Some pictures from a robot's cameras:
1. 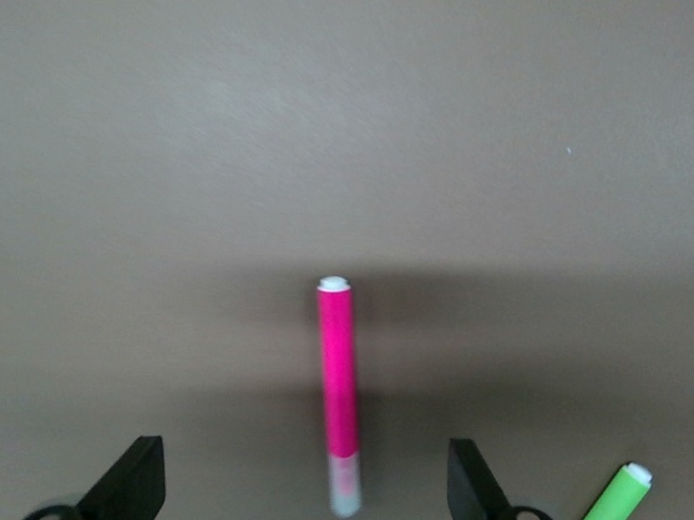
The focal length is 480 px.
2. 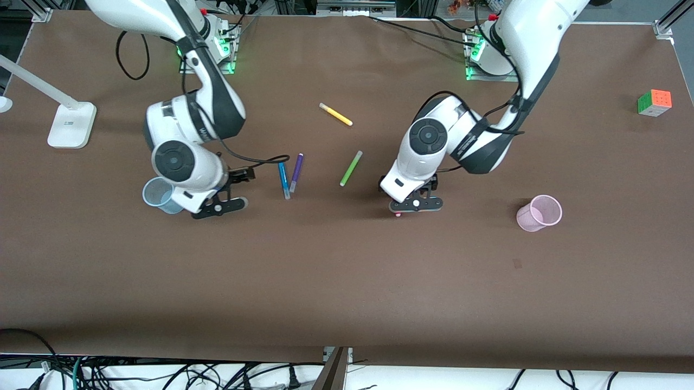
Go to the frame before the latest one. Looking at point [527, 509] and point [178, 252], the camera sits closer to point [527, 509].
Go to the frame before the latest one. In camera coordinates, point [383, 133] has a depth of nine inches.
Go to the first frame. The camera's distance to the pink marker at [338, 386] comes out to nine inches.
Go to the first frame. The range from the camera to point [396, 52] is nine inches.
